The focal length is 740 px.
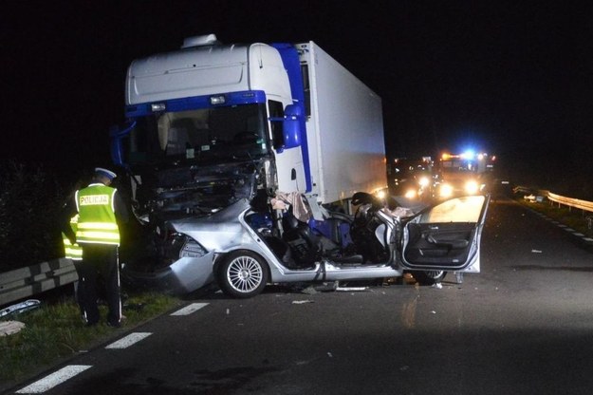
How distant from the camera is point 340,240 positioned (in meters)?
11.1

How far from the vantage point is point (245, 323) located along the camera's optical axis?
838 cm

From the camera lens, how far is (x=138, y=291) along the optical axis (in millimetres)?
10336

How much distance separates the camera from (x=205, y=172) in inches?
417

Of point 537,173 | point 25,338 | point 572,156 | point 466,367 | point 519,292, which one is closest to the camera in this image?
point 466,367

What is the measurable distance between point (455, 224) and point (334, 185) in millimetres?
4693

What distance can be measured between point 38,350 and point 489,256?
9.09 m

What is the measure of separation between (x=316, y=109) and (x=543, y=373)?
24.6 feet

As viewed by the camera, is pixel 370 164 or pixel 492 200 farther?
pixel 492 200

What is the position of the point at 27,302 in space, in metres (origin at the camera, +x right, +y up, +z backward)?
(-3.44, -1.34, -9.46)

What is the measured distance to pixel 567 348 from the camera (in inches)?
261

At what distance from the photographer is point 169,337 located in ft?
25.5

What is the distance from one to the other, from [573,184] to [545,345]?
44.7 meters

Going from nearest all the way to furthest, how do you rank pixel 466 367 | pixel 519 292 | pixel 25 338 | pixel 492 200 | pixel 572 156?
pixel 466 367, pixel 25 338, pixel 519 292, pixel 492 200, pixel 572 156

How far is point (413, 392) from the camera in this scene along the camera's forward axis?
18.1 ft

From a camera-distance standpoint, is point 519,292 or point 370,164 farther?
point 370,164

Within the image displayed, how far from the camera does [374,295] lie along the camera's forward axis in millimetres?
9898

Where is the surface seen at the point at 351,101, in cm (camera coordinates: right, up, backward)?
(125, 219, -1680)

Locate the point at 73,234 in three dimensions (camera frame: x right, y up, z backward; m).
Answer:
(-2.53, -0.41, -8.36)

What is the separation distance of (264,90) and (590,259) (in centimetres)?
657

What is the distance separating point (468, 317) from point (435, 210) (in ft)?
7.30

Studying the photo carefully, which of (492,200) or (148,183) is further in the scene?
(492,200)

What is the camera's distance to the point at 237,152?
10.6 m
